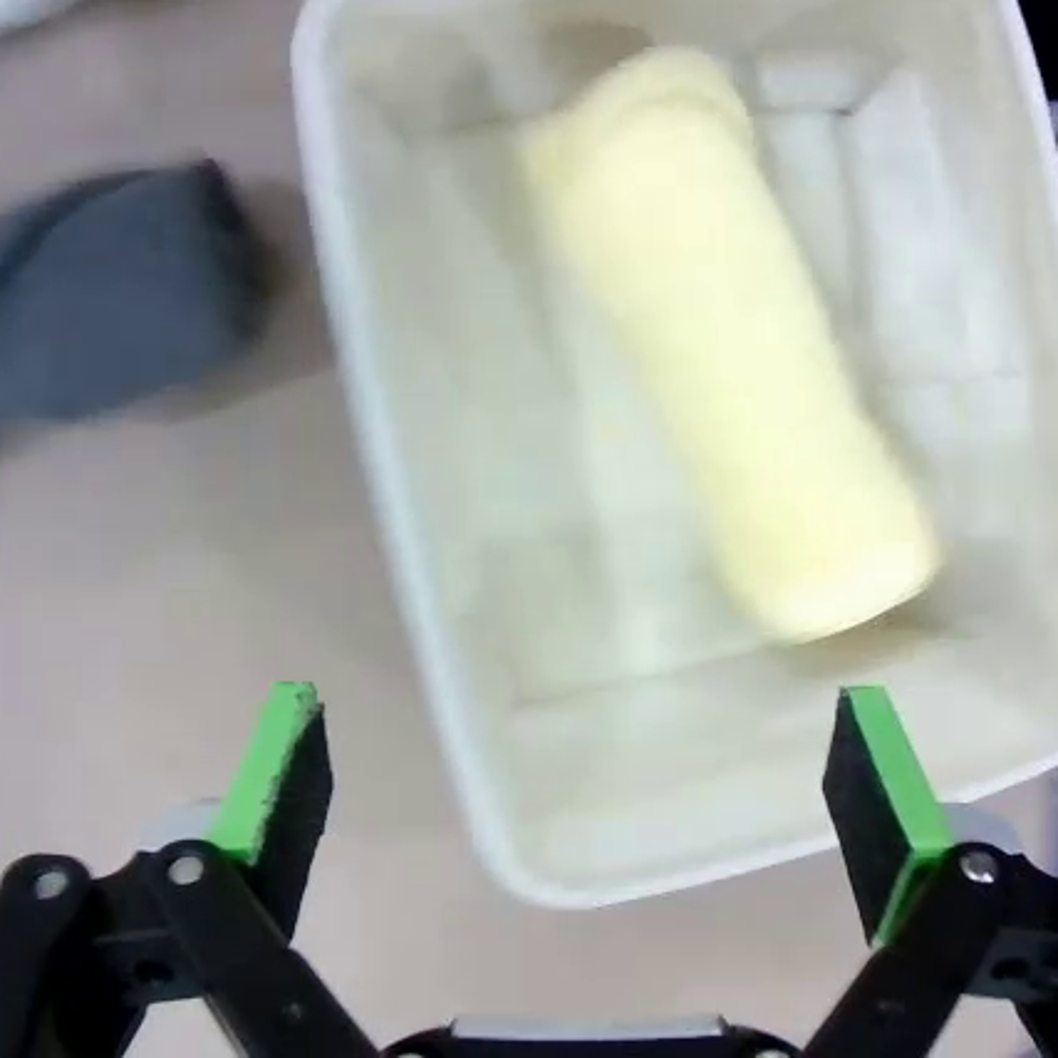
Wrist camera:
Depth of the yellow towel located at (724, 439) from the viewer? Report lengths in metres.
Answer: roughly 0.30 m
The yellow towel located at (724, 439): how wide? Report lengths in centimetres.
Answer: roughly 7 cm
